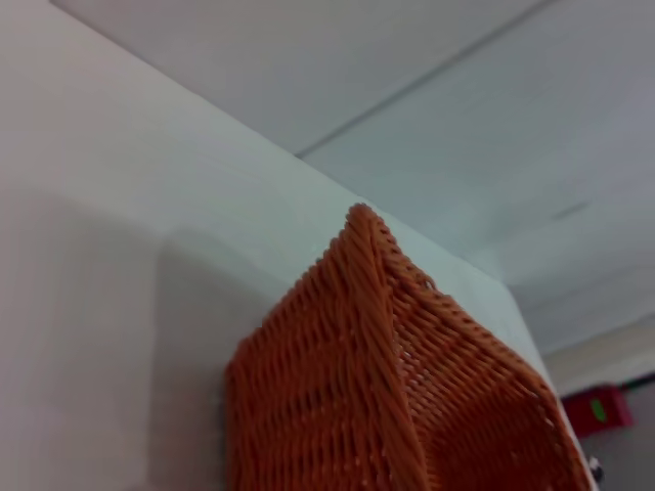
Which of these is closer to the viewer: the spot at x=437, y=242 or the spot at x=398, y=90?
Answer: the spot at x=398, y=90
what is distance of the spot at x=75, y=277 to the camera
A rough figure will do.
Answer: ~29 centimetres
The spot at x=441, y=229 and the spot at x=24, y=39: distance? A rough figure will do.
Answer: ~42 centimetres
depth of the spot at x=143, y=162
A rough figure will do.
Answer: ~37 centimetres
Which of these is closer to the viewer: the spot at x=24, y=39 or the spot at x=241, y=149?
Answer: the spot at x=24, y=39
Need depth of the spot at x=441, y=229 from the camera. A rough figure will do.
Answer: ~64 centimetres
